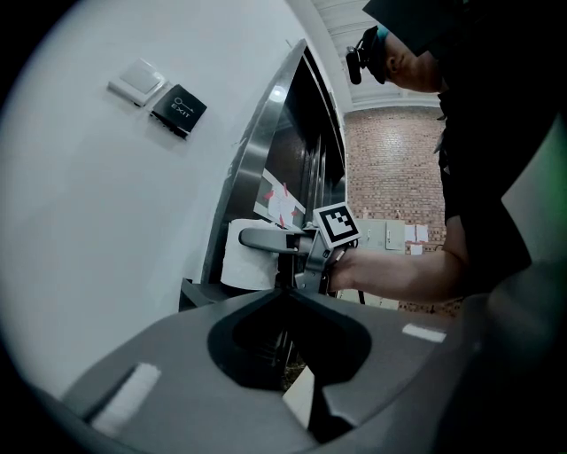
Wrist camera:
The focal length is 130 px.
1. Estimate how far from the lens point (272, 200) is.
75.1 cm
2. How far off is point (263, 137) from whoever took this picture?
31.8 cm
3. Let me know the depth of point (322, 246).
18.2 cm
4. From the camera's point of view, is point (347, 276) or point (295, 193) farther away?
point (295, 193)
5. Can you tell how far point (175, 182) is from the camera?
18.9 cm
6. Checking: how far is point (295, 193) from point (384, 195)?
210.6 cm
